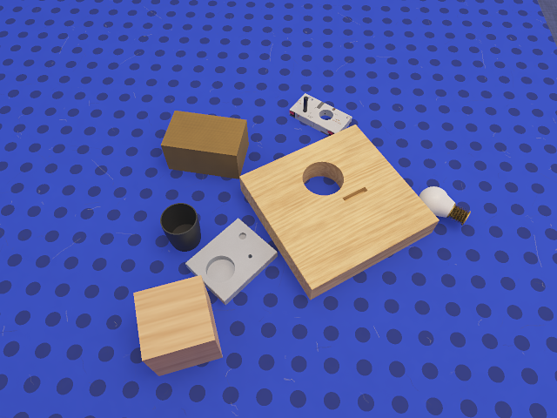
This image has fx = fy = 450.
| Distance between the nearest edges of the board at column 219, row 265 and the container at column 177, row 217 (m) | 0.009 |
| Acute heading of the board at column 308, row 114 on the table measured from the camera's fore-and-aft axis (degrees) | 54 |
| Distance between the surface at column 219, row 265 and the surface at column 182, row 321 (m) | 0.091 |
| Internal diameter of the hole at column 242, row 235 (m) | 0.008 |
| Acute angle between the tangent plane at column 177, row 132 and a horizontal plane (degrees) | 0 |
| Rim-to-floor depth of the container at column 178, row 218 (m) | 0.035 |
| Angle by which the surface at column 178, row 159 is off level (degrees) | 90 |
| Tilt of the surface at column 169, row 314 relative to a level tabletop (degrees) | 0 |
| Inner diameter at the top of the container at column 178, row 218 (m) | 0.032 |
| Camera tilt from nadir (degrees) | 32 |
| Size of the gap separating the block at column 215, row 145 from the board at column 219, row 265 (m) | 0.055 |
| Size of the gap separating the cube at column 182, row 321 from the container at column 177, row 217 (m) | 0.052 |
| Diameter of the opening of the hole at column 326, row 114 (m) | 0.017 |
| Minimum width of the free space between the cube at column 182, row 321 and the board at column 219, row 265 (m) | 0.006 |
